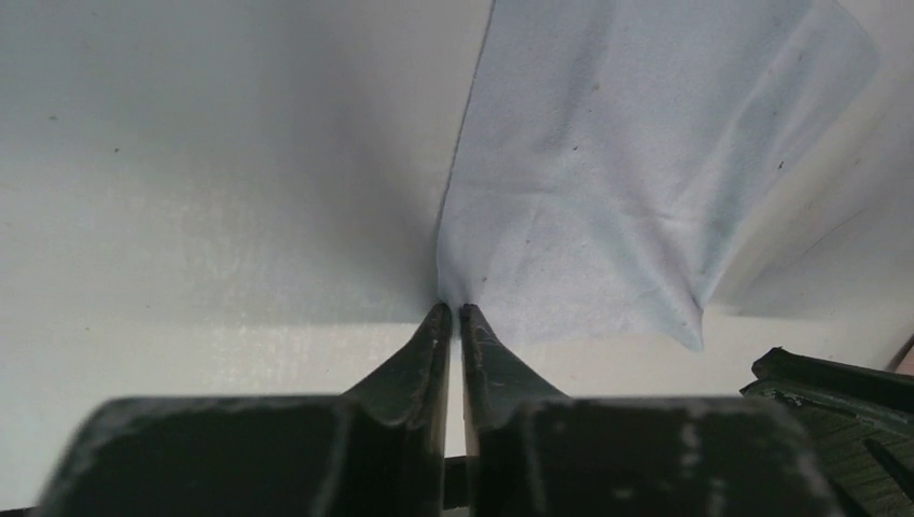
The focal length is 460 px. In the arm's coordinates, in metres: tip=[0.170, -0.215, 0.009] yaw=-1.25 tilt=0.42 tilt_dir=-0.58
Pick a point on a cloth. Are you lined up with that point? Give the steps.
Cloth: pixel (652, 105)
Where the gripper would land: (450, 307)
Offset right in the picture ≈ 0.061 m
Offset up in the picture ≈ 0.061 m
Picture right, in the arm's axes = (cos(yaw), sin(yaw)) = (cos(-1.25), sin(-1.25)) = (0.315, -0.949)
Picture up, in the arm's axes = (-sin(yaw), cos(yaw)) = (0.949, 0.315)
Move = offset right * picture right + offset up * picture up = 0.061 * (0.315, -0.949) + 0.061 * (0.949, 0.315) = (0.077, -0.039) m
Target = tip + move = (0.170, -0.215) + (0.077, -0.039) = (0.247, -0.254) m
Length of the move = sqrt(0.077^2 + (-0.039)^2) = 0.086 m
Lined up (within 0.02 m)? 0.086 >= 0.02, so no
